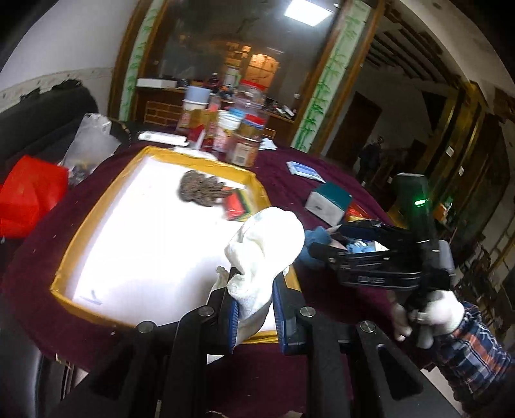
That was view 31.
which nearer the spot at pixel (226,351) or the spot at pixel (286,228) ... the spot at pixel (226,351)
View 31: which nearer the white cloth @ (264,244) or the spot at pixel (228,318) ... the spot at pixel (228,318)
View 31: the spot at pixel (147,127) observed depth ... 112.3 cm
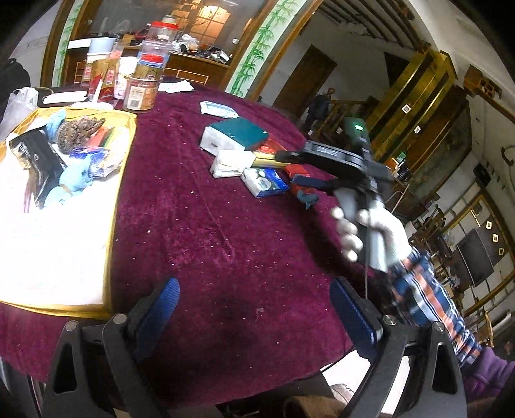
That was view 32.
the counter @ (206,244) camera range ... 22.5 cm
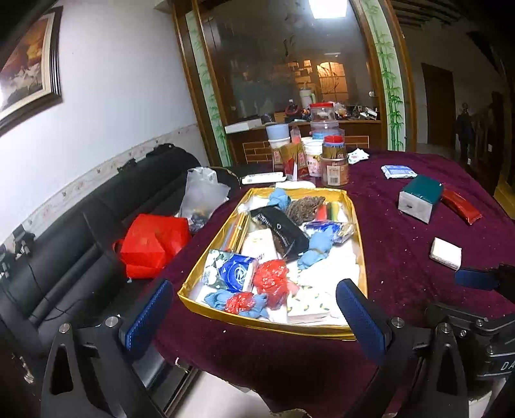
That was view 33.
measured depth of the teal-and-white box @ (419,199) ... 30.3 cm
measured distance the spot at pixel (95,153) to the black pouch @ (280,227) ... 132.3 cm
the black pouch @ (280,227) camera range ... 33.2 cm
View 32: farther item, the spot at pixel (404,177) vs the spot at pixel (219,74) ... the spot at pixel (404,177)
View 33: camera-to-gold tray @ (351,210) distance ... 34.6 cm
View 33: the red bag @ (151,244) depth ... 74.2 cm
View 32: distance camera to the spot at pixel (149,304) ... 7.8 cm
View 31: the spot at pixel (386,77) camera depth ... 294.3 cm
